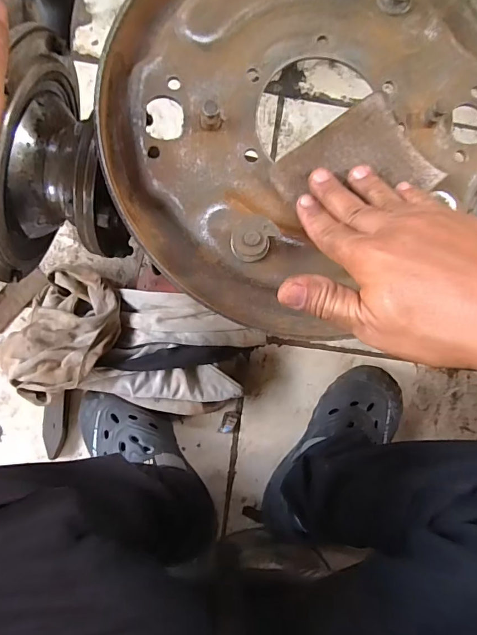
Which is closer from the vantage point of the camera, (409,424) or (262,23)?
(262,23)

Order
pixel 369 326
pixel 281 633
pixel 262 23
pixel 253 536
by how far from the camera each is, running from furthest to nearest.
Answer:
pixel 253 536, pixel 281 633, pixel 262 23, pixel 369 326

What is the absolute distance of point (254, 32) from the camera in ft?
0.959

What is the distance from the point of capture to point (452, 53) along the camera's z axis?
0.302 m

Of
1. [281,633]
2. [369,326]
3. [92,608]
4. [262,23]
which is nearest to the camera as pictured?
[369,326]

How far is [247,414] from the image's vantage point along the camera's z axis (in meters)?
0.637

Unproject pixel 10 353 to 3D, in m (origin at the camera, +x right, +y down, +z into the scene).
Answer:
(-0.302, 0.048, 0.552)

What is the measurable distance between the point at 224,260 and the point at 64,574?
8.62 inches

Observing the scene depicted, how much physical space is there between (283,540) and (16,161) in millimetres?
534

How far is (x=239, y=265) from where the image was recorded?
28.4 centimetres

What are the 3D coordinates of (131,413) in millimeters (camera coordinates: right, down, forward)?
(-147, 133, 569)

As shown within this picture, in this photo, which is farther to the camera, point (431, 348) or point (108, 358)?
point (108, 358)

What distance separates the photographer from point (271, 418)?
638mm

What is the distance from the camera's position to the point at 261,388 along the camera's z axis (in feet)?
2.107

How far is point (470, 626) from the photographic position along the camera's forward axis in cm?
25.0

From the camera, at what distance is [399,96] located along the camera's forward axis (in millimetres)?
299

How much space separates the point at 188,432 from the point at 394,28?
53.8 centimetres

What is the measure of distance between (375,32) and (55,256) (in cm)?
52.4

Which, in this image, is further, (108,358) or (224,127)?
(108,358)

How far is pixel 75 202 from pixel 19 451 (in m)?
0.460

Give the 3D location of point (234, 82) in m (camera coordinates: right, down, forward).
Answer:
(-0.002, -0.163, 0.291)

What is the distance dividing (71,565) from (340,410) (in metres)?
0.411

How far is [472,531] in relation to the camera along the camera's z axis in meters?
0.269
